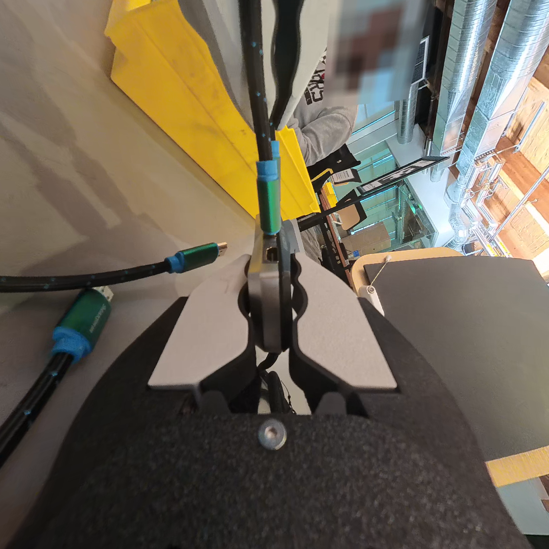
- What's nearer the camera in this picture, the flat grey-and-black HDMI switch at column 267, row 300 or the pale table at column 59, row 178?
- The flat grey-and-black HDMI switch
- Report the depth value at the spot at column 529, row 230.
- 12.5 feet
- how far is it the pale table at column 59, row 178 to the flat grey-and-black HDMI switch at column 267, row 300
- 0.5 feet
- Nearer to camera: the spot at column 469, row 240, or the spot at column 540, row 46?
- The spot at column 540, row 46
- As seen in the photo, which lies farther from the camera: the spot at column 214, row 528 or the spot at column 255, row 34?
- The spot at column 255, row 34
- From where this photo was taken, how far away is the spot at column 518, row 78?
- 8.1 feet
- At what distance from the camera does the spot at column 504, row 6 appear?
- 8.6 feet
